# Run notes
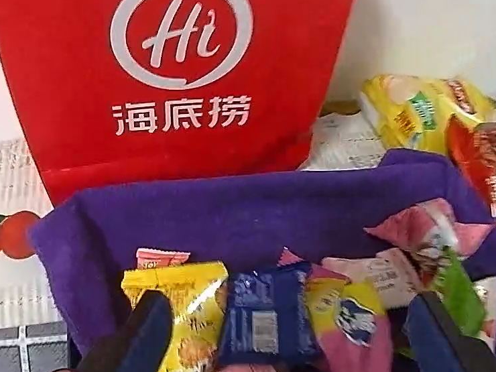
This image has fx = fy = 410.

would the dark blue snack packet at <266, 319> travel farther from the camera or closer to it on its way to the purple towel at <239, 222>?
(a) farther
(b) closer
a
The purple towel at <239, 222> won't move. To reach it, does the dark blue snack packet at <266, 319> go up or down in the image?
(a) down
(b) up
b
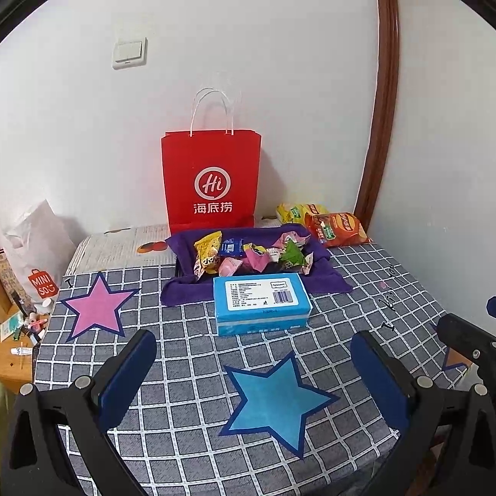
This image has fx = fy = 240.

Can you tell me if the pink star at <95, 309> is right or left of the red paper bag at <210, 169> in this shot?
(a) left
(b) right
a
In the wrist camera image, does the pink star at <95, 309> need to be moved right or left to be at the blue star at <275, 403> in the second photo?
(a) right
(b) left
a
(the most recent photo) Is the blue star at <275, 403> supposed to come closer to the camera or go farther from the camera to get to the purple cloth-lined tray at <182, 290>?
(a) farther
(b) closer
a
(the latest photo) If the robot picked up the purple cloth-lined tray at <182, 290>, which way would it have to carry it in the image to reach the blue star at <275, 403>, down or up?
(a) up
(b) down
b
